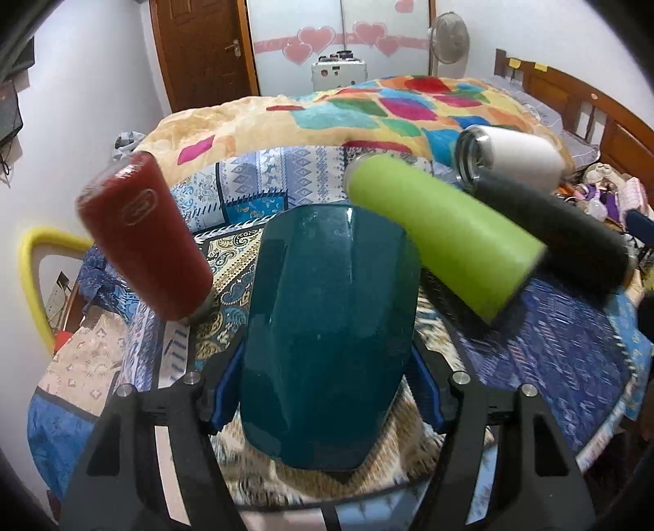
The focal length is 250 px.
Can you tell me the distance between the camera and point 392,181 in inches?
7.11

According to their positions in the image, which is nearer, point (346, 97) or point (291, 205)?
point (291, 205)

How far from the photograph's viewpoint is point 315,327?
0.239 feet

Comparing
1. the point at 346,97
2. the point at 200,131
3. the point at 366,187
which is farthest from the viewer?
the point at 346,97

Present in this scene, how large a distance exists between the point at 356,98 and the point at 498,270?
2.194 ft

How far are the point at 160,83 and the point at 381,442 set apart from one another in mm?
2896

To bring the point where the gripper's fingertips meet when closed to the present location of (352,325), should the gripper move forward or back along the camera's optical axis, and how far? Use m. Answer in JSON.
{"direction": "back", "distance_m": 0.058}

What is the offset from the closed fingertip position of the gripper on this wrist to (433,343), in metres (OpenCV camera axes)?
(0.068, 0.017, 0.015)

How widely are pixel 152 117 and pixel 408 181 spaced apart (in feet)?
8.26

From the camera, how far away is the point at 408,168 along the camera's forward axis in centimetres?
18.8

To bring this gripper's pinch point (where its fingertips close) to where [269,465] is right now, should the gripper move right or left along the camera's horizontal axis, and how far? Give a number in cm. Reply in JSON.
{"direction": "left", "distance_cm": 3.2}

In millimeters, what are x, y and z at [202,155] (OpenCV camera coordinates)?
(-239, -204, 404)

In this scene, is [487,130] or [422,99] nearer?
[487,130]

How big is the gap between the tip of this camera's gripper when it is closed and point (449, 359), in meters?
0.08

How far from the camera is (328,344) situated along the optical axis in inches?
2.78

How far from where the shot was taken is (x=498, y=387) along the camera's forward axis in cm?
11.5

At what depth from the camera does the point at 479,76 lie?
1.16 meters

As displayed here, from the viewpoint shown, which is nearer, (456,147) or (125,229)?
(125,229)

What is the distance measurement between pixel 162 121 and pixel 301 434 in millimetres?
873

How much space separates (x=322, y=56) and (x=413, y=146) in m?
1.45

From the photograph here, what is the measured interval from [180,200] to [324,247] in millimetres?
417

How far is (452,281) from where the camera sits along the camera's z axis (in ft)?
0.48

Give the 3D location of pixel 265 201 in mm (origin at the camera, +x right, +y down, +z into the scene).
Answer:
(-100, -98, 386)

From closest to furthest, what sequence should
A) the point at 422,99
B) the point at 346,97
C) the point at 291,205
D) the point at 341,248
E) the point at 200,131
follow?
the point at 341,248, the point at 291,205, the point at 200,131, the point at 346,97, the point at 422,99

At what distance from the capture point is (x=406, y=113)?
56.7cm

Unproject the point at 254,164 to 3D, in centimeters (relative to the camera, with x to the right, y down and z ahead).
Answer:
(-12.1, -16.2, 37.9)

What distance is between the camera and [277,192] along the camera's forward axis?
0.39 m
